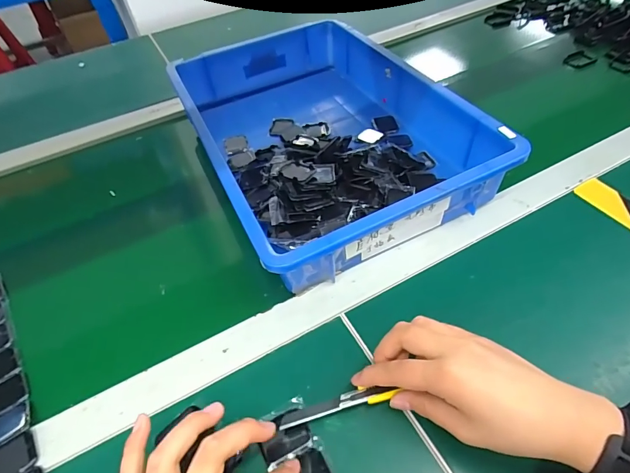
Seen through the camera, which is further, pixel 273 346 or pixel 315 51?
pixel 315 51

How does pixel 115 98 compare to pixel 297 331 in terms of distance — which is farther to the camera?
pixel 115 98

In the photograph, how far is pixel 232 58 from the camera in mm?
625

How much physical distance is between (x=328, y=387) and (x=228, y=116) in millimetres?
456

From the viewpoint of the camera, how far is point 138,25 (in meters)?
1.124

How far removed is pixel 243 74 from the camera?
64.2 centimetres

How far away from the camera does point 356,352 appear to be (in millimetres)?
347

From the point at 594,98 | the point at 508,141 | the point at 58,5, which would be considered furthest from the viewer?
the point at 58,5

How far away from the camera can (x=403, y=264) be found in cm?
40.6

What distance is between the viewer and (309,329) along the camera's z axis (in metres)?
0.366

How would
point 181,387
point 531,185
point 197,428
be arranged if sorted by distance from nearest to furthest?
point 197,428 < point 181,387 < point 531,185

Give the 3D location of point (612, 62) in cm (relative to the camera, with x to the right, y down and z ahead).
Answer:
(49.0, -28.5, 64.6)

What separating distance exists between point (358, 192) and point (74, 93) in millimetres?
547

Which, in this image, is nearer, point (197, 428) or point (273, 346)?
point (197, 428)

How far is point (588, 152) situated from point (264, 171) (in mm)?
412

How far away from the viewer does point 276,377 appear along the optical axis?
342 millimetres

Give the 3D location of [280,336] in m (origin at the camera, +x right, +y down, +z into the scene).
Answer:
(-0.032, 0.092, 0.363)

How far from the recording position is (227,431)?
0.829 ft

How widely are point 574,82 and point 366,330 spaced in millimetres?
588

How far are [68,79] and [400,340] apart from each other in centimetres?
81.1

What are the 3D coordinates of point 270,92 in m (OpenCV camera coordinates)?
(-0.076, -0.247, 0.674)

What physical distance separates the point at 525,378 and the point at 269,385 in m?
0.198

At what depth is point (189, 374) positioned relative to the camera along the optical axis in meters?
0.344
